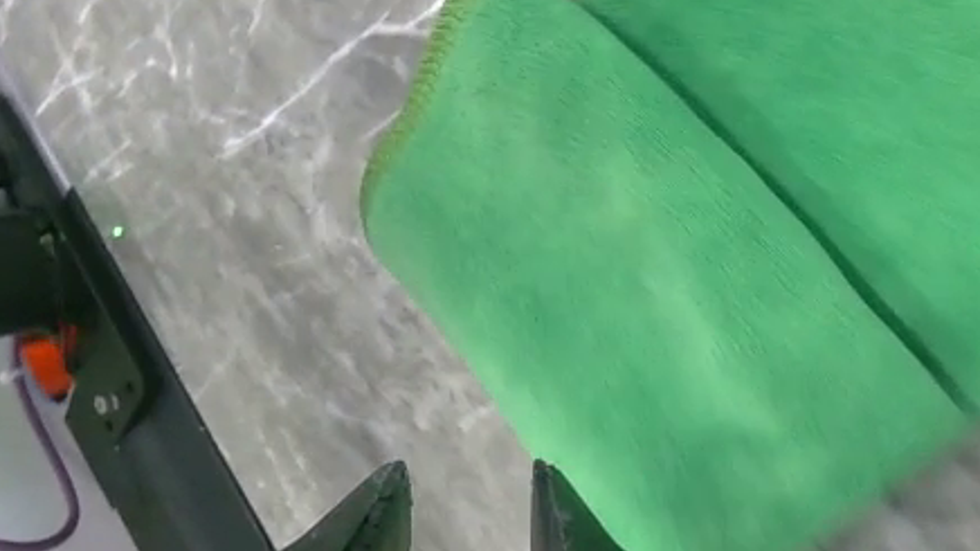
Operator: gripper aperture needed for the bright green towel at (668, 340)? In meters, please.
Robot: 0.09 m.
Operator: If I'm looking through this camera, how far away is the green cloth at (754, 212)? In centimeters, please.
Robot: 20 cm.
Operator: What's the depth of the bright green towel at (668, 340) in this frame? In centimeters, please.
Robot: 22 cm.
